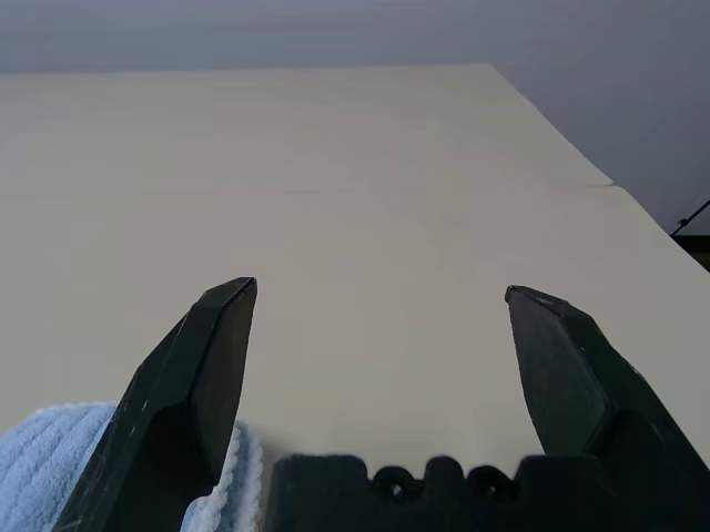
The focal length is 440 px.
[request] How far is pixel (202, 380) from me, looking through this camera (metres)? Return JSON.
[reply] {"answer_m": 0.077}
[request] So how far is pixel (624, 468) from pixel (599, 484) (metres)? Return JSON.
[reply] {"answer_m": 0.021}
[request] Which is the more distant of pixel (402, 461) and pixel (101, 474)? Return JSON.
[reply] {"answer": "pixel (402, 461)"}
[request] Find the depth of pixel (599, 484). I need it in metres. Return JSON.
[reply] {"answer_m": 0.061}
[request] depth of pixel (145, 499)
I need it in metres. Return JSON.
[reply] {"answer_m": 0.065}
